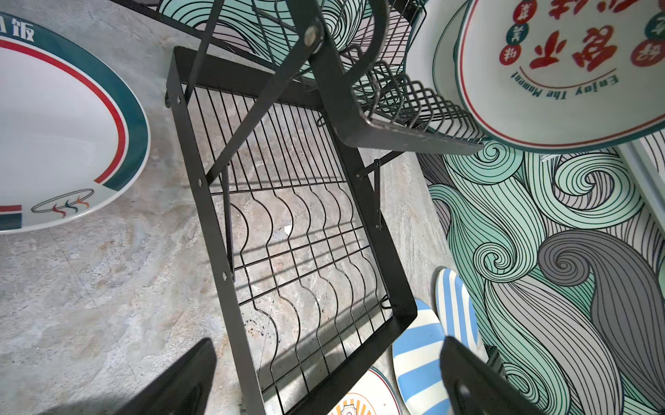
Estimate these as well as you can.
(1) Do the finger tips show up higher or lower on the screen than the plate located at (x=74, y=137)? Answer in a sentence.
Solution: In the image, the finger tips appear lower than the plate located at (x=74, y=137).
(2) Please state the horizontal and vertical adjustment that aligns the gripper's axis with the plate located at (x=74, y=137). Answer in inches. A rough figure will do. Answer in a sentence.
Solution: The horizontal and vertical correction to target the plate located at (x=74, y=137) is 10 inches left and 2 inches up.
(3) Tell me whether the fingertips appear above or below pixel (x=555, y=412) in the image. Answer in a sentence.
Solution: The fingertips appear above pixel (x=555, y=412) in the image.
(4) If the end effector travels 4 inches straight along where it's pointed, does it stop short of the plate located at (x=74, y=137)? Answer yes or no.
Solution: yes
